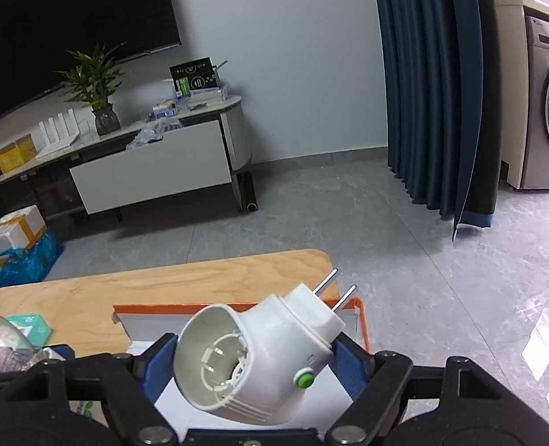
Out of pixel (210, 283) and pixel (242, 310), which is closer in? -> Of pixel (210, 283) and pixel (242, 310), the lower depth value goes to pixel (242, 310).
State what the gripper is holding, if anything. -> The gripper is holding a white plastic device with two metal prongs.
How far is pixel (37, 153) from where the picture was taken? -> In camera coordinates, pixel (37, 153) has a depth of 1401 millimetres.
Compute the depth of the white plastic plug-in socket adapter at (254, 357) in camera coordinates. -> The depth of the white plastic plug-in socket adapter at (254, 357) is 100 millimetres.
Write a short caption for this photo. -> Robot gripper holding a white plug-in device indoors
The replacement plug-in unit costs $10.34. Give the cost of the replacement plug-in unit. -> The replacement plug-in unit costs $10.34.
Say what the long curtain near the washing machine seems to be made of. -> The curtain seems to be made of fabric.
